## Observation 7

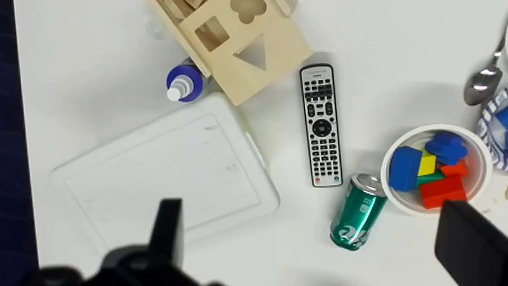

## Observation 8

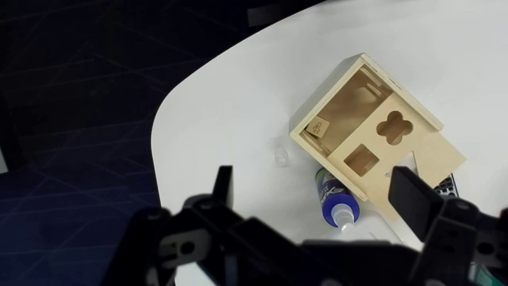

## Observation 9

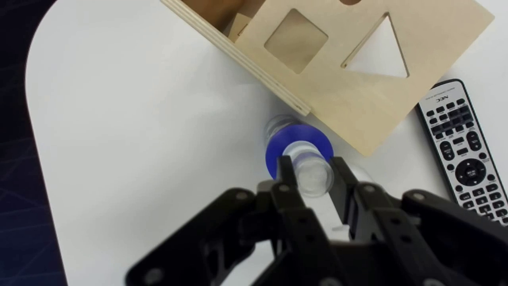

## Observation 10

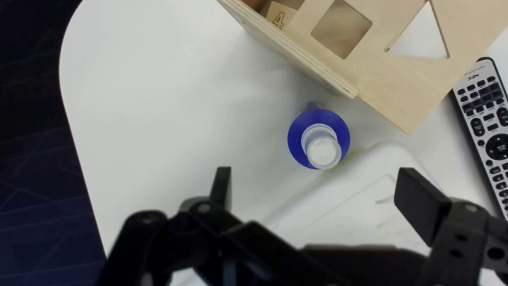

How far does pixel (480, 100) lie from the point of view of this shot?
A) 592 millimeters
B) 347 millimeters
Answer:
B
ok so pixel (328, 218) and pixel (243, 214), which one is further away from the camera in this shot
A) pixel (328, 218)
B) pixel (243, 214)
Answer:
B
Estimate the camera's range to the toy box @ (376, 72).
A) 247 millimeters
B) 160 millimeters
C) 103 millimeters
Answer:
A
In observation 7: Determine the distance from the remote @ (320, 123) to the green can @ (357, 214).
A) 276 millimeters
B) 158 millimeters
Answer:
B
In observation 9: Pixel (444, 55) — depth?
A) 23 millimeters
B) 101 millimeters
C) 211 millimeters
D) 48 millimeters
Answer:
C
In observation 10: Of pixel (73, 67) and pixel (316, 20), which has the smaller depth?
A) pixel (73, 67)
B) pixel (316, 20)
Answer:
B
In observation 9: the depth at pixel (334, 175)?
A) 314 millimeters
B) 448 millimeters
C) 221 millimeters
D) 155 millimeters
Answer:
D
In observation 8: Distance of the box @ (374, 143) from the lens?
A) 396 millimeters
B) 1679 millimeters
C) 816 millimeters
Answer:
A
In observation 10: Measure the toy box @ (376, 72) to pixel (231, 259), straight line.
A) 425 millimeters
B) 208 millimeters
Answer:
B
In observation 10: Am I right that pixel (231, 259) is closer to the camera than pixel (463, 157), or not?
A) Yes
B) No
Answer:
A
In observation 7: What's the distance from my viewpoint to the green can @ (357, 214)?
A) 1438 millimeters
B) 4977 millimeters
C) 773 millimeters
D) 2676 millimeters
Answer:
C
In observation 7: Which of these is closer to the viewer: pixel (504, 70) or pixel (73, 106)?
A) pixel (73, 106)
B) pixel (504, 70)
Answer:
B
